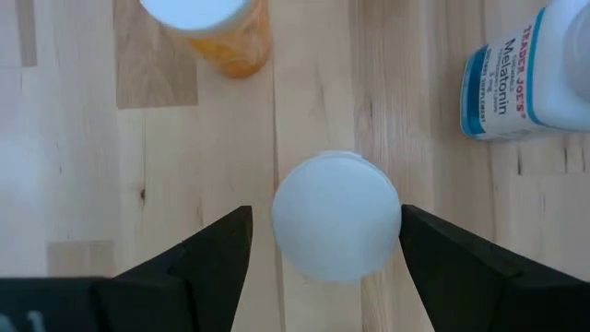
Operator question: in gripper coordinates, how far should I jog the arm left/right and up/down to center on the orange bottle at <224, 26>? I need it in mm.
It's 37mm left and 65mm up in the gripper's frame.
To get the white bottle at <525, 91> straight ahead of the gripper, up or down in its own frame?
In the gripper's own frame, the vertical direction toward the white bottle at <525, 91> is up.
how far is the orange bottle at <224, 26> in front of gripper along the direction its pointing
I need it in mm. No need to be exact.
Roughly 17mm.
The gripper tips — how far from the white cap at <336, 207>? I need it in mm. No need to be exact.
Something like 9mm.
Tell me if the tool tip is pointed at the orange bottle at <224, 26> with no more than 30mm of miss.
No.
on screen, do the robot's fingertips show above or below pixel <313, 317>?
The robot's fingertips appear above pixel <313, 317> in the image.
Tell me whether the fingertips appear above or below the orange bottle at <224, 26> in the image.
In the image, the fingertips are below the orange bottle at <224, 26>.
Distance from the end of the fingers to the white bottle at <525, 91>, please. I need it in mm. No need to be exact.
My estimate: 95mm.
